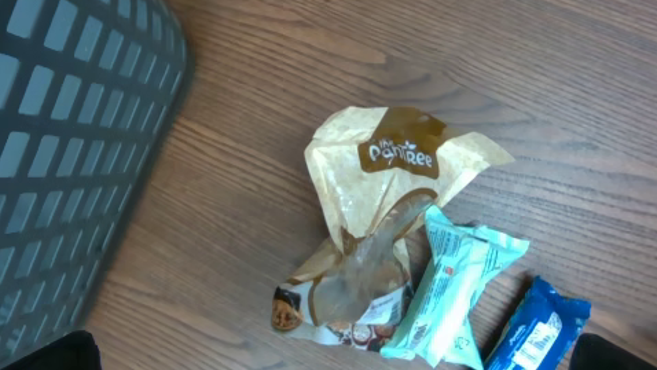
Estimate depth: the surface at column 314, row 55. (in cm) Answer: about 39.8 cm
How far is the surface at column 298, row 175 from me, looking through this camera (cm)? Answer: about 39.9 cm
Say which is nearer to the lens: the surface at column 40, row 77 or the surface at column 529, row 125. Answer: the surface at column 40, row 77
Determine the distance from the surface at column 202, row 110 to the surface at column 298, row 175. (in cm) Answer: about 10.9 cm
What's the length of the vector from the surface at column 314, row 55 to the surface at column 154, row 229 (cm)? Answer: about 21.8 cm
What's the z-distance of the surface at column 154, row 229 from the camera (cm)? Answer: about 42.0 cm
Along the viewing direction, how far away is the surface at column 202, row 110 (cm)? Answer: about 41.4 cm
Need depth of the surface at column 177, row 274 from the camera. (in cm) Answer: about 41.6 cm
